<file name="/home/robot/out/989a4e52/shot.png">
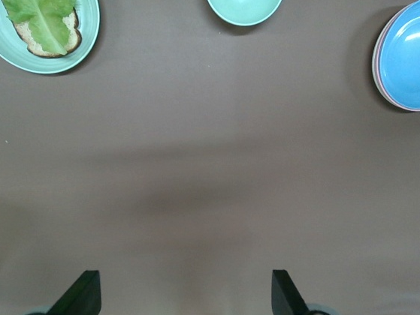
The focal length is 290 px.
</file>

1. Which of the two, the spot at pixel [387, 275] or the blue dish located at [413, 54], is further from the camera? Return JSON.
{"value": "spot at pixel [387, 275]"}
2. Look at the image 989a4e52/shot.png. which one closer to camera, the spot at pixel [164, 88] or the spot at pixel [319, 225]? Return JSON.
{"value": "spot at pixel [164, 88]"}
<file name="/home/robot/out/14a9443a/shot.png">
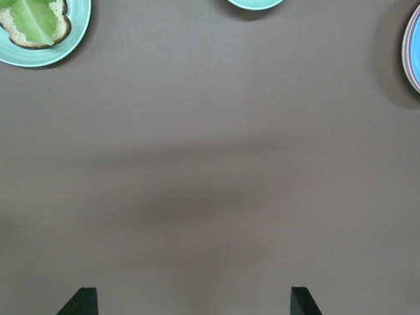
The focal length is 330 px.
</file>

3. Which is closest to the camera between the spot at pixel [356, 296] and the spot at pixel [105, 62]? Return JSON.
{"value": "spot at pixel [105, 62]"}
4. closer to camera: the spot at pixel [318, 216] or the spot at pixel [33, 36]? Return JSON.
{"value": "spot at pixel [33, 36]"}
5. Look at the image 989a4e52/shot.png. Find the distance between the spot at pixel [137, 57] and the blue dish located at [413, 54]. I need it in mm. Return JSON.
{"value_mm": 522}
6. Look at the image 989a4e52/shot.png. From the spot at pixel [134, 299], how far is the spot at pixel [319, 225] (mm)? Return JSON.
{"value_mm": 447}
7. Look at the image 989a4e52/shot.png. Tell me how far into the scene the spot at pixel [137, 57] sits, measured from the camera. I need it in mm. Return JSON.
{"value_mm": 529}
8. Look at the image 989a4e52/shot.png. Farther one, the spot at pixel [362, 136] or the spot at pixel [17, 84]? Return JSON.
{"value": "spot at pixel [362, 136]"}
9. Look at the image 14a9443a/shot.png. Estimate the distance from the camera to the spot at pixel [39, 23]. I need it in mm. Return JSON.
{"value_mm": 474}
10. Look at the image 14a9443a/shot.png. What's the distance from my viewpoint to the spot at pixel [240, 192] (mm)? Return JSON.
{"value_mm": 595}
